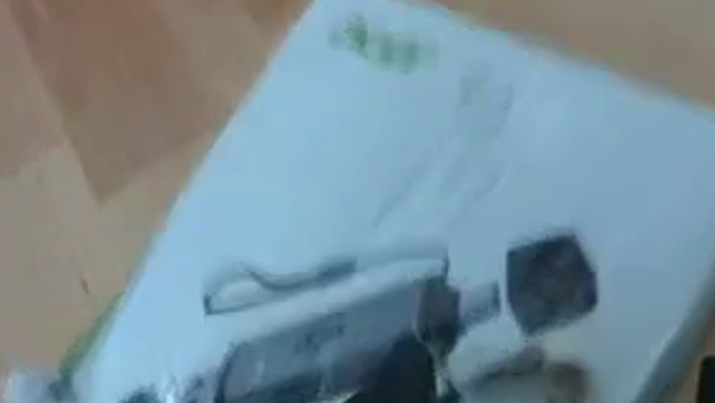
Of the two, pixel (701,137) and pixel (409,376), the one nearest the camera is pixel (409,376).
Pixel (675,243) lies at roughly 5.0 inches from the camera.
The Euclidean distance from pixel (409,376) to pixel (675,323) measures 2.0 inches.
The range from the camera to pixel (675,323) is 4.8 inches.
The actual distance between pixel (701,137) and pixel (675,243) is close to 0.8 inches.
